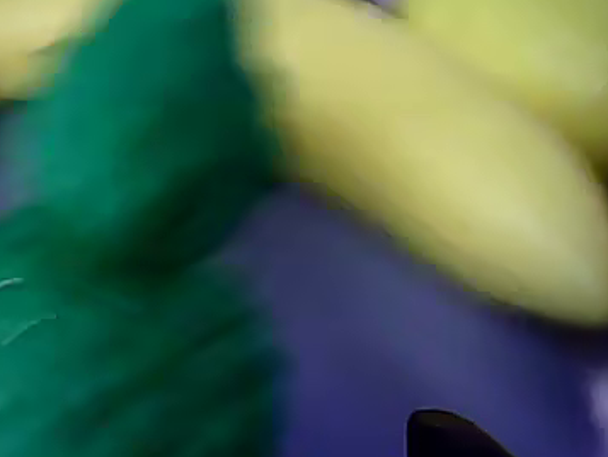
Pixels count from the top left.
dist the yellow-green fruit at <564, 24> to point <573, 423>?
Roughly 82 millimeters
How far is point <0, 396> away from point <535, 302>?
Roughly 105 millimeters
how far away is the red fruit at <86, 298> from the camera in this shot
Not in this picture
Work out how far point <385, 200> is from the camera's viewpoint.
Roughly 201 millimeters
